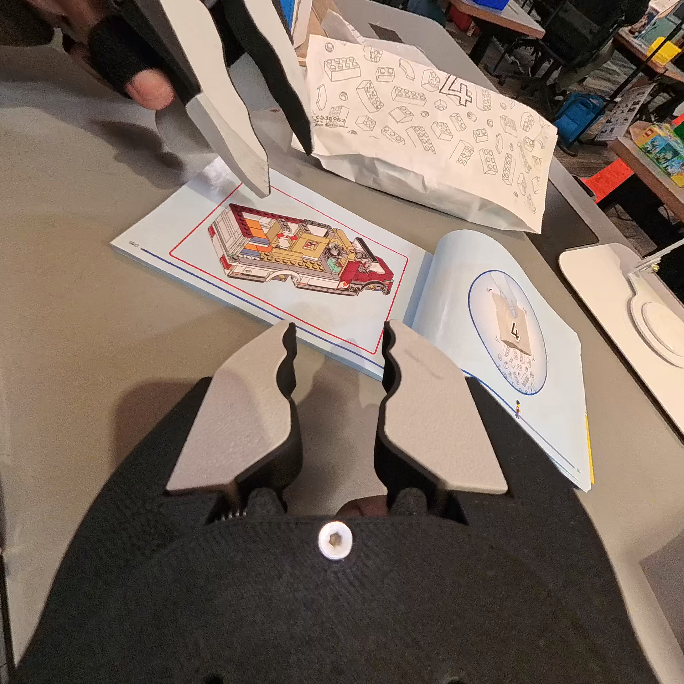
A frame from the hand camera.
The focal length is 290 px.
**Is the white flat stand at [625, 307] further away from the camera than the booklet at [318, 266]? (Y/N)**
Y.

**Compared with pixel [48, 329], is pixel [654, 515] farther from the camera? (Y/N)**
Y.

**How far is pixel [452, 224] from where the picture was taken? I need it in mm. Leave out the unit.**
278

**Judging from the image, how far is the booklet at [318, 266] from the white flat stand at [625, 307]? I need it in mm. Leave out the unit.**
332

**Please tell me the depth of pixel [508, 356] as seen from the camera. I need it in mm. Leave out the unit.**
174

**Which of pixel [244, 51] and pixel [69, 511] is the camera farther from?**
pixel [244, 51]

**Could you tell me how far apart pixel [223, 447] and pixel [244, 51] really are? I need it in mm. Leave out the unit.**
240

**please estimate depth for pixel [223, 447]
I need it in mm. Leave out the unit.**
70

